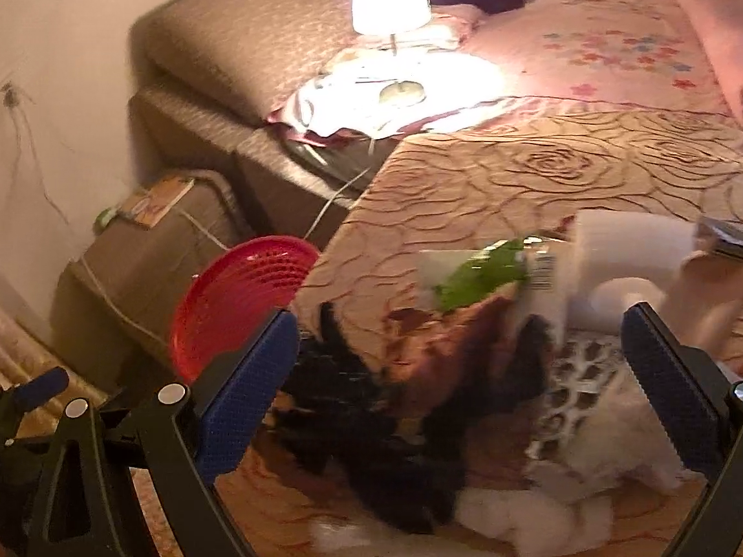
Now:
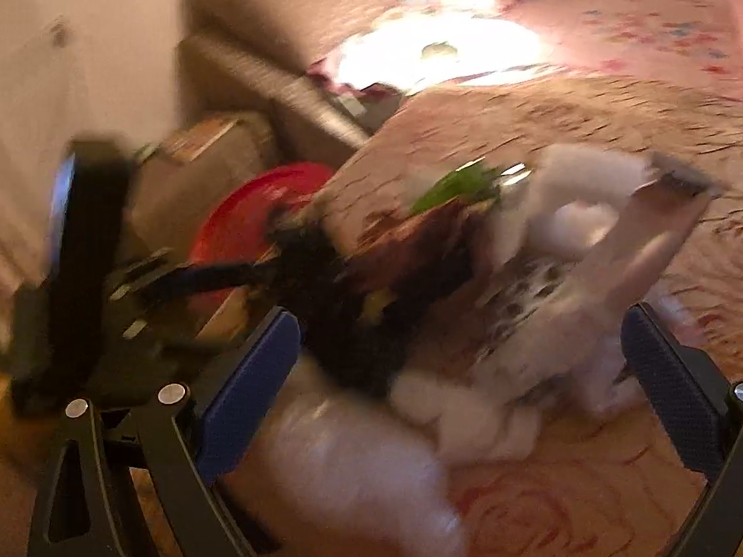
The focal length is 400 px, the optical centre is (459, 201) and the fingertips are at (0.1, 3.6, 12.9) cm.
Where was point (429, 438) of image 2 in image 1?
[505, 553]
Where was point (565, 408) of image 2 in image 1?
[630, 487]
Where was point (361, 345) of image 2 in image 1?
[419, 476]
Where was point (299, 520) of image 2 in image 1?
out of view
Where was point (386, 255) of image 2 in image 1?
[432, 373]
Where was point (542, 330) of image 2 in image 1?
[612, 426]
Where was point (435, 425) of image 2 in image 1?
[509, 538]
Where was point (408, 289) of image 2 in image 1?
[458, 400]
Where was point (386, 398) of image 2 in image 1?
[451, 520]
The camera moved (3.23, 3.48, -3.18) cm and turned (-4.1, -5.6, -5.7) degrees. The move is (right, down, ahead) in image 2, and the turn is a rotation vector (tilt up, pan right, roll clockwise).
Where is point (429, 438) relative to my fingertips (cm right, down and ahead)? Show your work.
Same point in image 1: (505, 553)
Lens distortion: noticeable, but triangulation still works here
With the camera's turn undone = (505, 553) rotated by (4.1, 5.6, 5.7) degrees = (509, 513)
Parallax in x = 509 − 429 = 80 px
Pixels from centre = 509 − 459 = 50 px
Depth = (focal length × move right − pixels from centre × move ahead) ÷ parallax = (400 × 3.23 − 50 × (-3.18)) ÷ 80 = (1292 − (-159)) ÷ 80 = 1451 ÷ 80 = 18.1 cm
Right of the camera ≈ -1.6 cm
Down from the camera ≈ 12.3 cm
From the fingertips = (right, down, depth) − fingertips = (-1.6, 12.3, 18.1) − (0.1, 3.6, 12.9) = (-1.7, 8.7, 5.2) cm
Would the fingertips close on that exact spot? no
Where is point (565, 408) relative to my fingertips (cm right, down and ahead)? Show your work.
Same point in image 1: (630, 487)
Lens distortion: too large to triangulate
Depth by eye ≈ 18.8 cm
Right of the camera ≈ 5.7 cm
Down from the camera ≈ 11.1 cm
From the fingertips = (right, down, depth) − fingertips = (5.7, 11.1, 18.8) − (0.1, 3.6, 12.9) = (5.6, 7.5, 5.9) cm
Would the fingertips close on that exact spot? no
